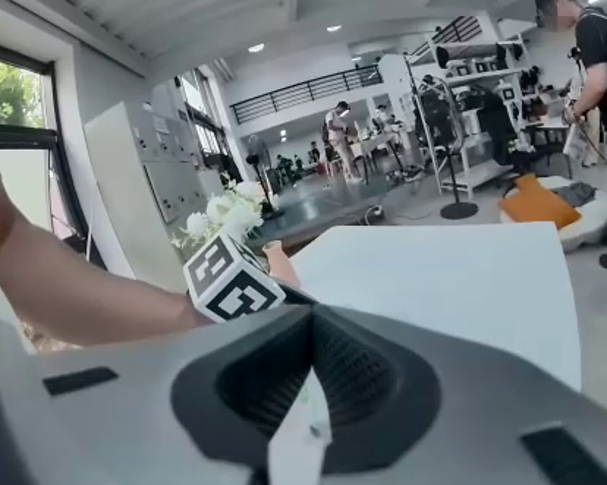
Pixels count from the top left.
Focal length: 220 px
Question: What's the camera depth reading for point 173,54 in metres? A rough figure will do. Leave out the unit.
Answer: 1.8

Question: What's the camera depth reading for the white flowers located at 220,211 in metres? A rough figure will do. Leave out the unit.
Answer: 0.4

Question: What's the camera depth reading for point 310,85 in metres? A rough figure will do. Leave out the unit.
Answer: 3.6

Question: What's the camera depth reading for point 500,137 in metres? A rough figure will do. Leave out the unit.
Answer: 1.7

